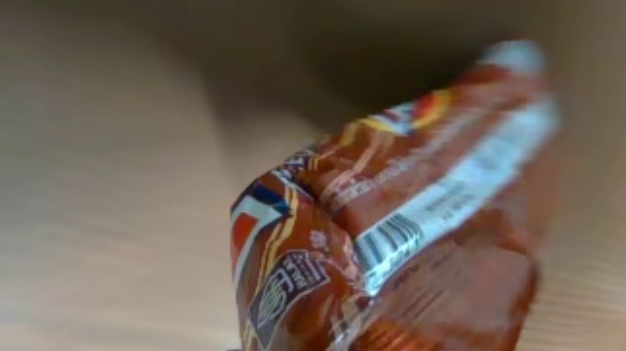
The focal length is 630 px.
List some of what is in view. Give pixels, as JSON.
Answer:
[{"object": "red-orange packet", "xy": [404, 262]}]

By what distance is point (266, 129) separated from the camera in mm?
148

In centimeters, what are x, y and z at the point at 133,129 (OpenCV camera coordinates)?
(-3.7, -0.9, 12.7)

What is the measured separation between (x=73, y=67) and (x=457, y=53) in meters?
0.11

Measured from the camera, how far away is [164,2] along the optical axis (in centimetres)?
11.9

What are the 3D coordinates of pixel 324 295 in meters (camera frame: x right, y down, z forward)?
(0.002, 0.017, 0.090)

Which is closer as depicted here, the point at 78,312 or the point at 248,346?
the point at 248,346

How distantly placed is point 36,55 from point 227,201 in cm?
5.8

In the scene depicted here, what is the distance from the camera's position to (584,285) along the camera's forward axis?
0.32m

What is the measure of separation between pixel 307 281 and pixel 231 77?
60mm

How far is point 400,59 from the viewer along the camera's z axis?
6.54 inches

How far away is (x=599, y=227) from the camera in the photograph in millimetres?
300

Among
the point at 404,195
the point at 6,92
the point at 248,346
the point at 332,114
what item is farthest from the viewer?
the point at 332,114

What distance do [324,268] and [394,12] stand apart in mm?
85

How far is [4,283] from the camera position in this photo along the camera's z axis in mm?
124

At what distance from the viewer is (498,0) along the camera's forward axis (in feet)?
0.59

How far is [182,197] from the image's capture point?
142 mm

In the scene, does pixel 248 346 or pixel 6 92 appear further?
pixel 6 92
